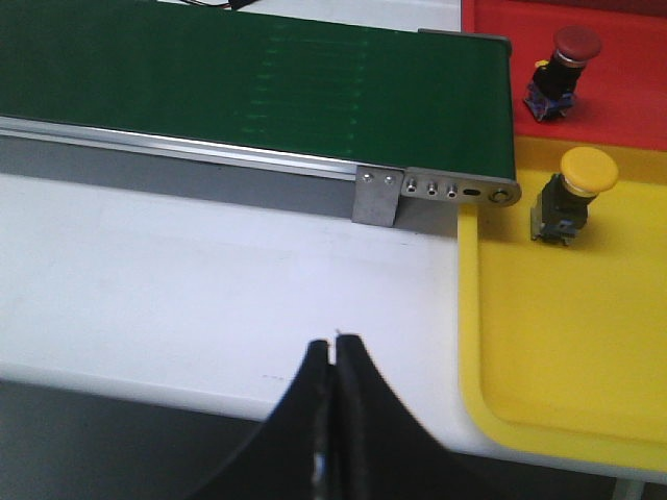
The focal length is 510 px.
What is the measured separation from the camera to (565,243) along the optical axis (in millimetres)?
393

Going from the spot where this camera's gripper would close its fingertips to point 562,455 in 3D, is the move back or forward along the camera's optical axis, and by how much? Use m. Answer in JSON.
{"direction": "forward", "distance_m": 0.174}

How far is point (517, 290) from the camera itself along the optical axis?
38.0cm

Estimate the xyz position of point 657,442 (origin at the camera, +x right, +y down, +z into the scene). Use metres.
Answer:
(0.203, 0.127, 0.320)

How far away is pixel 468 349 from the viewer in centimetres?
32.8

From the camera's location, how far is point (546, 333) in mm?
361

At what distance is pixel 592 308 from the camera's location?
0.372 m

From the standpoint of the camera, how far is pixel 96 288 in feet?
1.231

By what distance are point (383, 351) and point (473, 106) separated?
19.4 centimetres

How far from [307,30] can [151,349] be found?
0.920ft

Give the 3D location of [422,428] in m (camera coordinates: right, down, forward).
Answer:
(0.014, 0.029, 0.078)

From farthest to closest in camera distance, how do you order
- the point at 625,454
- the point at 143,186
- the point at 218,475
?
the point at 143,186, the point at 625,454, the point at 218,475

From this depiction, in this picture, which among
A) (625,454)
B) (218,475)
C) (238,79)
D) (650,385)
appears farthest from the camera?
(238,79)

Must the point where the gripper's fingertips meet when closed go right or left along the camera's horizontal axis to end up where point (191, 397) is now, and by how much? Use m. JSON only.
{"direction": "left", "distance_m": 0.093}

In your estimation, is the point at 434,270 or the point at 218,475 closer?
the point at 218,475

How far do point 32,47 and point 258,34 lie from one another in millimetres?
180

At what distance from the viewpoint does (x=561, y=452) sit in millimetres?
290

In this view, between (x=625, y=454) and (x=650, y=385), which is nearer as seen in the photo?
(x=625, y=454)

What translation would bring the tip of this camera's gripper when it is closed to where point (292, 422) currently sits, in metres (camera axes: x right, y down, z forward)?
(-0.009, -0.004, -0.037)

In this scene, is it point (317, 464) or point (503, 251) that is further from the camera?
point (503, 251)

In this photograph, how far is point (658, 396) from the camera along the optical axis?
0.337 meters

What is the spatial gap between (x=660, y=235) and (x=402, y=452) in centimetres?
42.2

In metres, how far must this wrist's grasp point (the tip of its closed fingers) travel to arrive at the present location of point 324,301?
0.258

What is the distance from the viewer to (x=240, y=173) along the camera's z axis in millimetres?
438

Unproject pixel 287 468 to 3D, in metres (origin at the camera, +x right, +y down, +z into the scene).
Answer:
(-0.006, 0.030, 0.067)

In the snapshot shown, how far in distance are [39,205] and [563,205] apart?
402 mm
